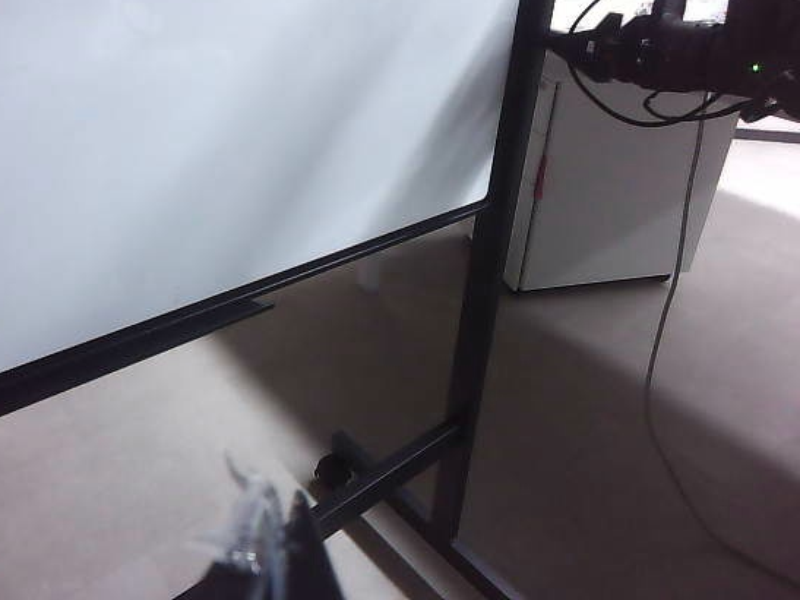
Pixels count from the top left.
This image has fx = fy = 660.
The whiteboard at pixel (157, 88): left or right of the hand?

It's left for the whiteboard at pixel (157, 88).

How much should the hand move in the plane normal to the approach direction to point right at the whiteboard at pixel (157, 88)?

It's 0.119 metres left and 0.041 metres down in the gripper's frame.

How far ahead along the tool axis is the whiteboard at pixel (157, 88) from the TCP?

Roughly 0.373 metres ahead of the tips.

